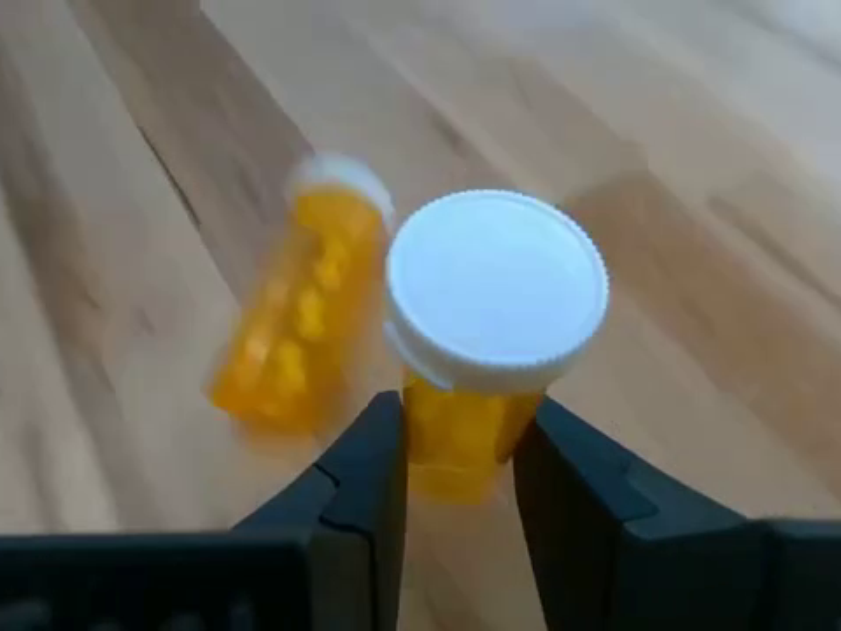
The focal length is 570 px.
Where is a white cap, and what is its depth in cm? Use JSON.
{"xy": [494, 270], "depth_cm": 6.9}
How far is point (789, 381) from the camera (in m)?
0.14
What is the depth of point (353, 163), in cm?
17.6
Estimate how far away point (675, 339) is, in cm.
14.3
